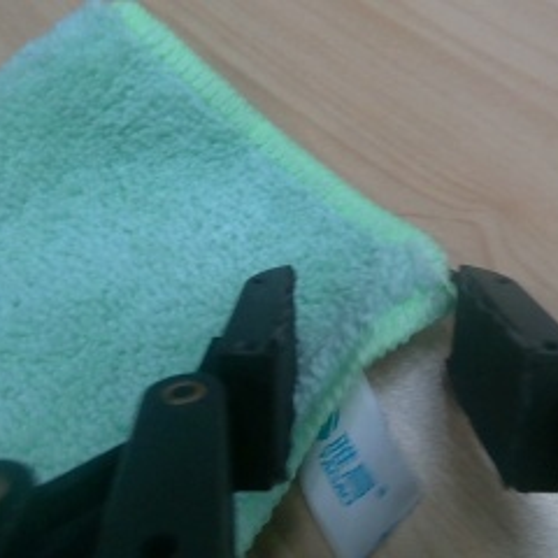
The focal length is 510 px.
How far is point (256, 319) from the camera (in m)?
0.078
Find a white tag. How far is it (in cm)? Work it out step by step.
Position in the image: (359, 477)
Endpoints: (304, 496), (396, 451)
Apparent size = √((396 - 304)² + (496 - 451)²) = 102 px
Real size ≈ 1.8 cm
Depth = focal length · real size / apparent size = 510 · 1.8 / 102 = 9.0 cm
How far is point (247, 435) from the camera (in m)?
0.074
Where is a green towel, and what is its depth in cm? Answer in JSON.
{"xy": [59, 233], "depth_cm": 10.8}
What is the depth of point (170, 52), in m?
0.130
